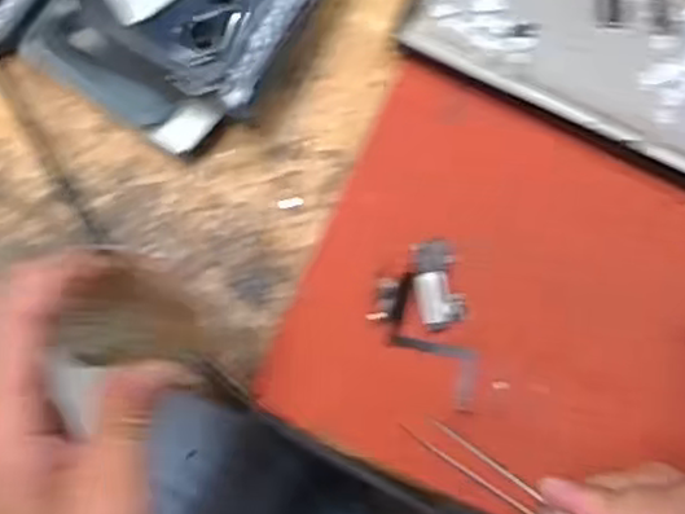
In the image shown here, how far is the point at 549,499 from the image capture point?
0.976 ft

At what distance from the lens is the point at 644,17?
1.422 ft

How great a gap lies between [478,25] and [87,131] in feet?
0.612

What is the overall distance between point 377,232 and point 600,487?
14.7cm

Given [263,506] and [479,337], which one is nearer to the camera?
[479,337]

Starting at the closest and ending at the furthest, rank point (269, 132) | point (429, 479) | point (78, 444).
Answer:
1. point (78, 444)
2. point (429, 479)
3. point (269, 132)

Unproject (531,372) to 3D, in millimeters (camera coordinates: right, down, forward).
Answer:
(79, 49, 391)

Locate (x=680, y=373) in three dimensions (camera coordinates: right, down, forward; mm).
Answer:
(139, 48, 387)

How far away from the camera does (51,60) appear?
0.411 meters

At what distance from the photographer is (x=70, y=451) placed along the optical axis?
0.977 feet

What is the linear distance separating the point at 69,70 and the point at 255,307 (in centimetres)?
13.9

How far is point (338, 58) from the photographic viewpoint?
1.407 feet

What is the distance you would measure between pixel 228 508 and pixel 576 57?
326 mm

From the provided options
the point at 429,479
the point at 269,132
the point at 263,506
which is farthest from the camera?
the point at 263,506

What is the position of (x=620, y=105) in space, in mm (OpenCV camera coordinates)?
(125, -68, 420)

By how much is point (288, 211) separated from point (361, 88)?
68 mm

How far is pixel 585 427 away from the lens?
38.6 cm

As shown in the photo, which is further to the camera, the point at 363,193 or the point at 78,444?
the point at 363,193

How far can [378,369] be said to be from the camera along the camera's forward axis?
1.282 feet

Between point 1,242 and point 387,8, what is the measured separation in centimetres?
20.9

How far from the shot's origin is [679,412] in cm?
38.5

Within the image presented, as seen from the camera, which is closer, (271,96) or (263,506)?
(271,96)

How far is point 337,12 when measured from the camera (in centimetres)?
43.5
